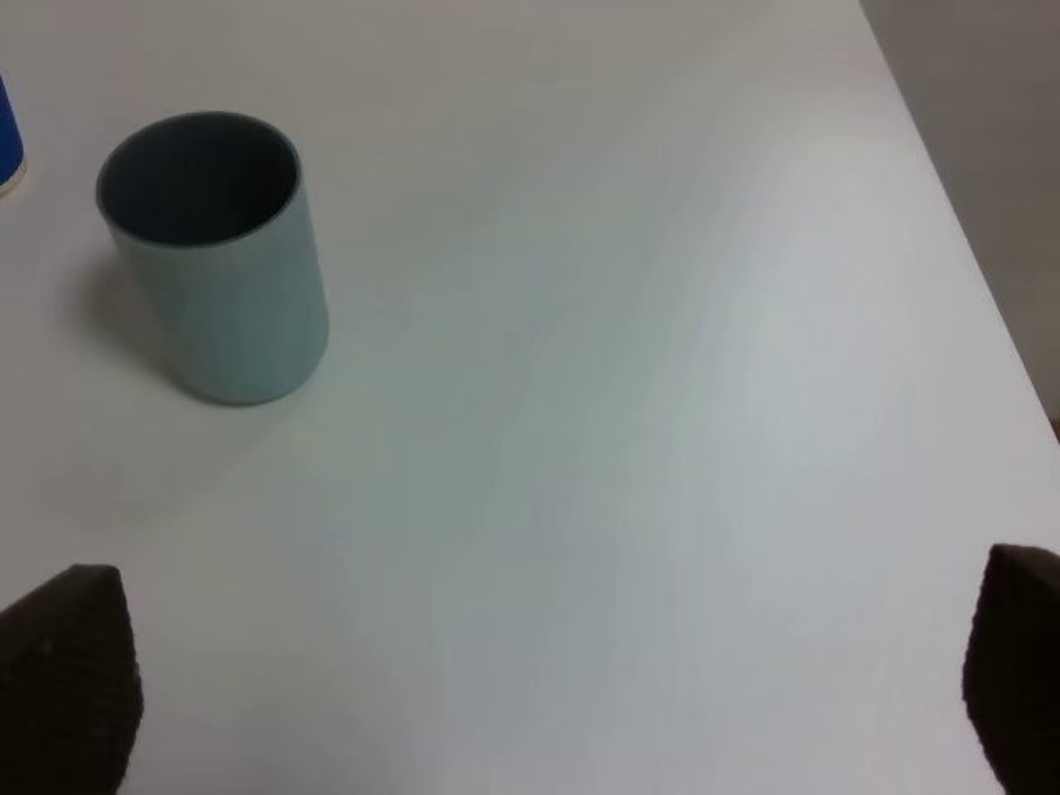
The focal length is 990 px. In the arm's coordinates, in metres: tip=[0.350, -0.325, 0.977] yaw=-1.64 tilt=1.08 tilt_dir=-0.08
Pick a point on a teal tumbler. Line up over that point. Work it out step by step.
Teal tumbler: pixel (214, 257)
Spot straight below the gripper: below the image
Offset right in the image ≈ -0.099 m
Offset up in the image ≈ 0.181 m
Image right, in the arm's axes = (cos(yaw), sin(yaw)) = (cos(-1.64), sin(-1.64)) = (-0.069, -0.998)
Image up, in the arm's axes = (-sin(yaw), cos(yaw)) = (0.998, -0.069)
Move = offset right × image right + offset up × image up = -0.099 × (-0.069, -0.998) + 0.181 × (0.998, -0.069) = (0.187, 0.086) m
Target = tip + move = (0.350, -0.325) + (0.187, 0.086) = (0.537, -0.239) m
Distance to move = √(0.187² + 0.086²) = 0.206 m
Already lined up (within 0.02 m)? 0.206 ≥ 0.02, so no
